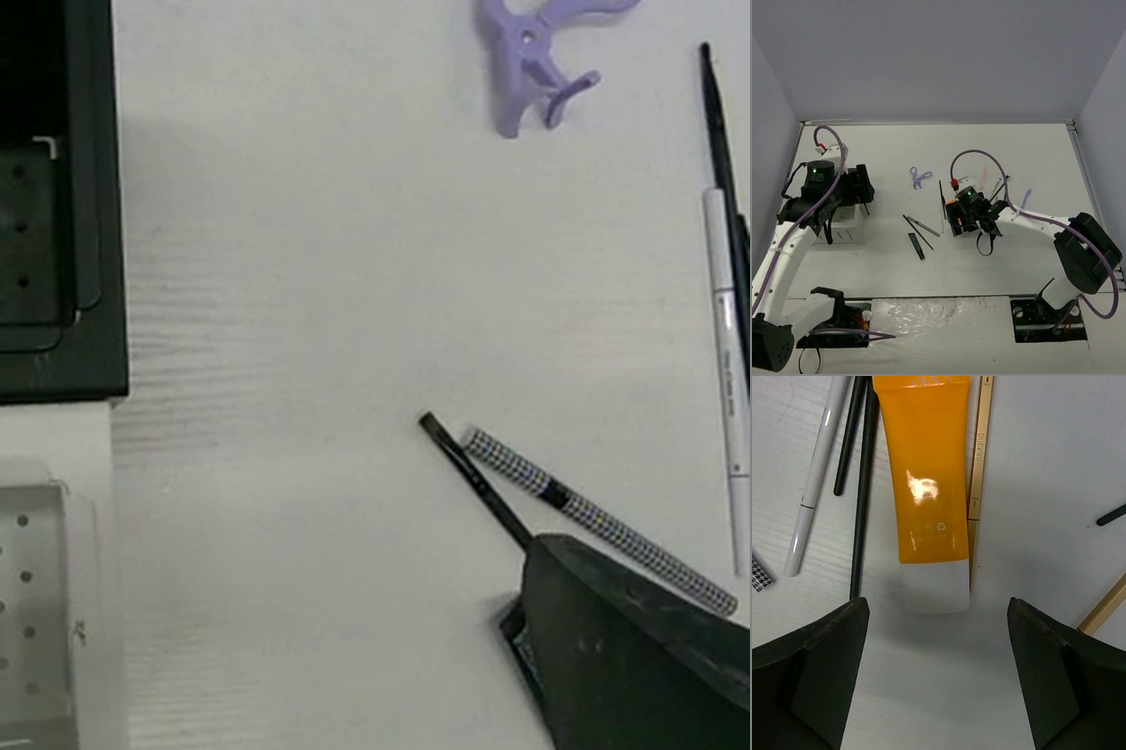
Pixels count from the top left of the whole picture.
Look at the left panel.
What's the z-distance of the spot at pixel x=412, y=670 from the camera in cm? 35.2 cm.
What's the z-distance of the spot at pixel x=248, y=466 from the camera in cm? 33.9 cm.
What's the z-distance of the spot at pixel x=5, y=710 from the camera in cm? 28.4 cm.
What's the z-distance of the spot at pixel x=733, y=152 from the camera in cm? 41.3 cm.
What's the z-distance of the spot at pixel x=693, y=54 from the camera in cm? 41.1 cm.
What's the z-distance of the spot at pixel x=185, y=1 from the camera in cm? 34.6 cm.
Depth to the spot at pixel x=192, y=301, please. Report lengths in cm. 33.8 cm.
